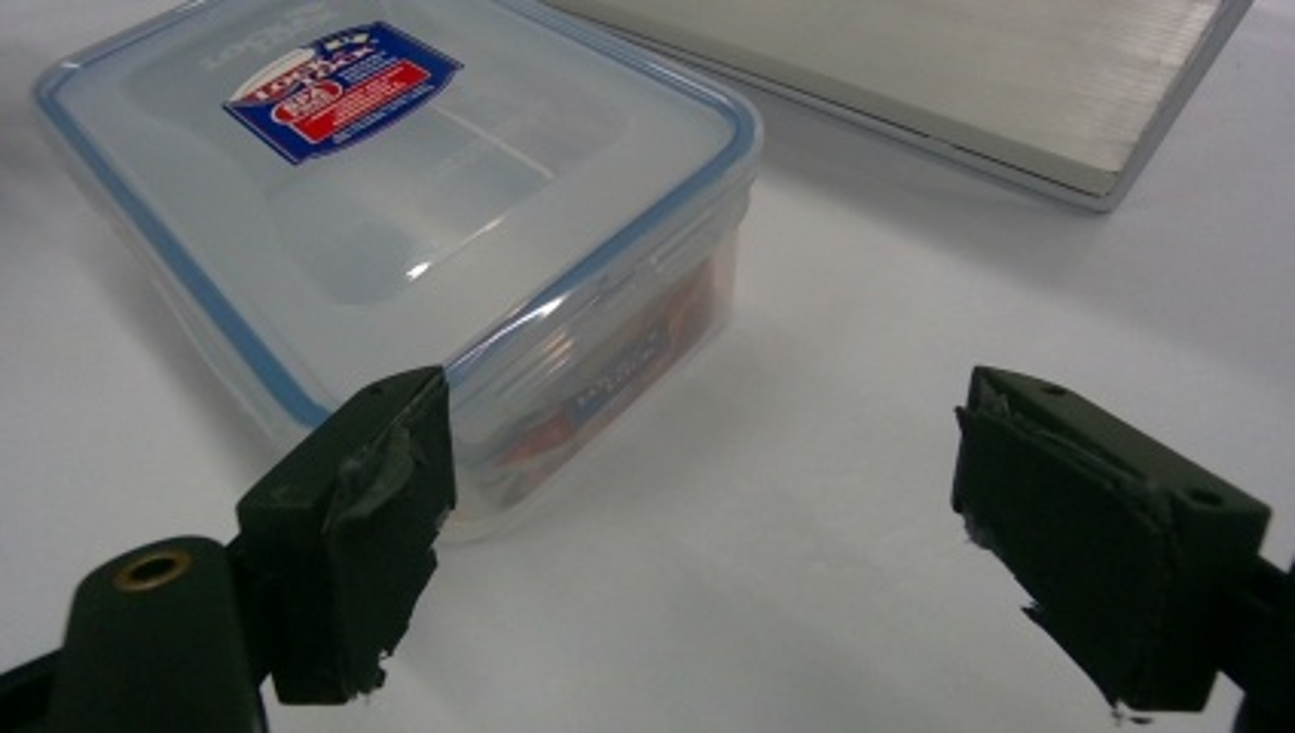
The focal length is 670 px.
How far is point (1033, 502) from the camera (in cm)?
7.9
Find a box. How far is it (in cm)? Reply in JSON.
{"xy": [410, 181], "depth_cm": 15.2}
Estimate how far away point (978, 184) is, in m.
0.23
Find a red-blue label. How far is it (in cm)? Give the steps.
Location: (340, 87)
Endpoints: (254, 132), (427, 46)
Span in the image = sqrt((427 - 254)^2 + (132 - 46)^2) = 193 px
True span ≈ 5.1 cm
Depth = focal length * true span / span in the image = 670 * 5.1 / 193 = 17.7 cm
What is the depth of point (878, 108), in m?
0.24
